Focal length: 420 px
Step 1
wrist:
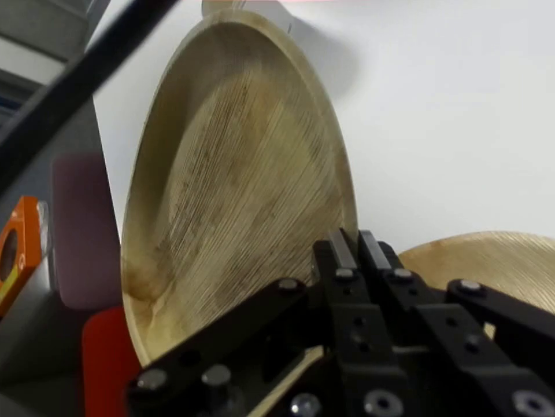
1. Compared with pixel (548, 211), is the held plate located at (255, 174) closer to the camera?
Yes.
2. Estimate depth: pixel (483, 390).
It's roughly 7.5 cm from the lens.
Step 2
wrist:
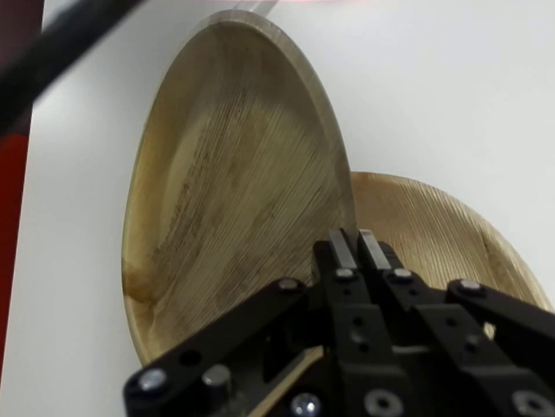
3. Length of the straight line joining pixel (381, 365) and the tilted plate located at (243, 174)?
approx 17.7 cm
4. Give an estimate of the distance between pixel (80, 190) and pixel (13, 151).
My estimate is 29.8 cm.
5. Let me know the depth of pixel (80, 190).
Pixel (80, 190) sits about 51.6 cm away.
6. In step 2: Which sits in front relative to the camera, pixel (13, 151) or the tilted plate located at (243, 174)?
That's the tilted plate located at (243, 174).
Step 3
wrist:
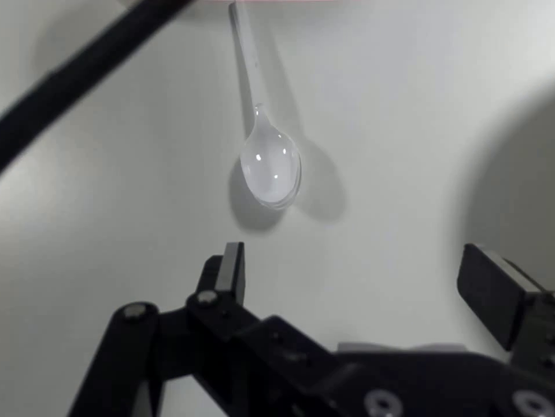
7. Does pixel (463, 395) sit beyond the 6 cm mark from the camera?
Yes.
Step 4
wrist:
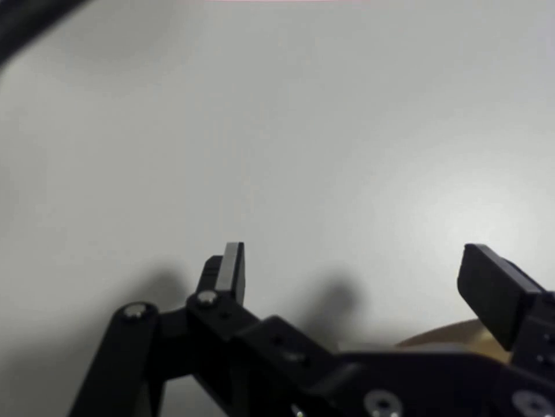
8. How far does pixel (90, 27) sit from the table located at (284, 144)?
11.7 cm
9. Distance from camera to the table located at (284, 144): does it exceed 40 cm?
No.
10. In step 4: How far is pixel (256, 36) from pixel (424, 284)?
Looks like 16.0 cm.
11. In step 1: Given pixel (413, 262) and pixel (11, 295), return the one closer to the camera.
Pixel (413, 262) is closest.
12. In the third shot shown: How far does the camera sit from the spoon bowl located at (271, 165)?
Approximately 27.7 cm.
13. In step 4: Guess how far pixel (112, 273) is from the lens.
Maybe 19.8 cm.
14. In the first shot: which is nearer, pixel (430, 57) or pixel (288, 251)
Pixel (288, 251), I think.
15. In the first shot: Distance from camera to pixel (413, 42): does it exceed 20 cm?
Yes.
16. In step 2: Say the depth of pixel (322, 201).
I'd say 20.0 cm.
